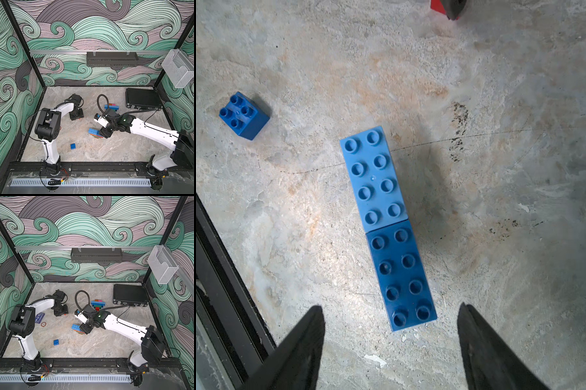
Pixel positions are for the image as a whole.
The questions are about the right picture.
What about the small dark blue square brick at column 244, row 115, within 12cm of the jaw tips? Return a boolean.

false

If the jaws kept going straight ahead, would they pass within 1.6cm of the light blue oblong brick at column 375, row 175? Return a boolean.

false

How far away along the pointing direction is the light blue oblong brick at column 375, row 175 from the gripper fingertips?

approx. 7.6cm

